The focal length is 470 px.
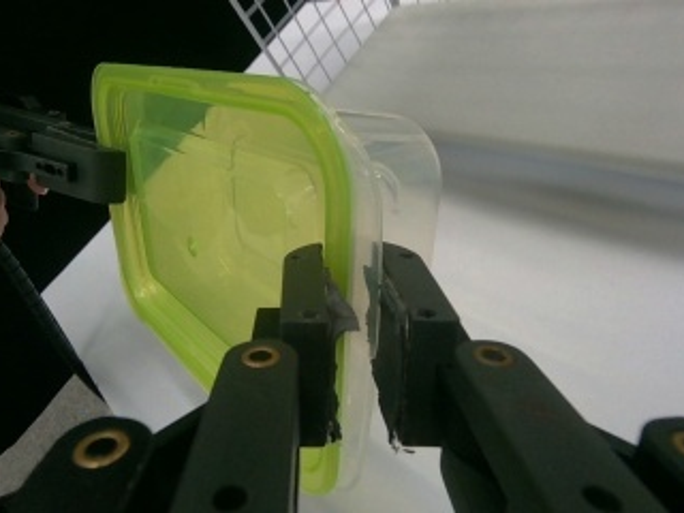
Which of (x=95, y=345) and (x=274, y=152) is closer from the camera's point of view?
(x=274, y=152)

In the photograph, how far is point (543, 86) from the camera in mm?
310

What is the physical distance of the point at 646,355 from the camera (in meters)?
0.213

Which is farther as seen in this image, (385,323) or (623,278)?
(623,278)

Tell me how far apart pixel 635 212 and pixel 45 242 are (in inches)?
44.04

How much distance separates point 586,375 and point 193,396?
0.782 ft

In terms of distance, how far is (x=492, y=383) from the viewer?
0.065 meters

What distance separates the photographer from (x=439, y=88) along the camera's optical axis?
360 millimetres

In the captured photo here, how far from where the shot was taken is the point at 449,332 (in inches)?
3.00

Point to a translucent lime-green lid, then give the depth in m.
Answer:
(231, 234), 0.176 m

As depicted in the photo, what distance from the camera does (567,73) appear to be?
1.009 ft

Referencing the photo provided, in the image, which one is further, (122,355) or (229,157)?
(122,355)

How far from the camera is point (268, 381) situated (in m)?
0.063

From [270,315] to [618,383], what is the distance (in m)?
0.186

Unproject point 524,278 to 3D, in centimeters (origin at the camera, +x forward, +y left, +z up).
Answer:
(25.8, -9.8, -1.2)

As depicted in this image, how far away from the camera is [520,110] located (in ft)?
1.014

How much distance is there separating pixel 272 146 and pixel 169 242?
8.7 cm

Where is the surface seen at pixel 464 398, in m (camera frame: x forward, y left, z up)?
(0.066, -0.017, -0.020)
